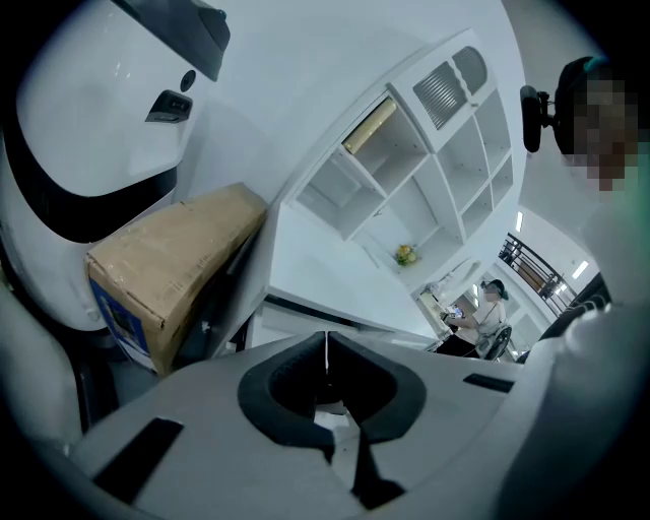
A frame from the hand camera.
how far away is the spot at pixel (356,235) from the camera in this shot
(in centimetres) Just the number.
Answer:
93.9
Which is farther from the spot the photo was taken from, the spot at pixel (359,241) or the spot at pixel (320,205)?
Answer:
spot at pixel (359,241)
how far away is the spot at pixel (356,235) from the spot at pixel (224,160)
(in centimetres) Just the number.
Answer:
81.8
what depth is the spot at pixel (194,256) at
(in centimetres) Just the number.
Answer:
23.0
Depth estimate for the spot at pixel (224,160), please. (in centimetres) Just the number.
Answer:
55.9
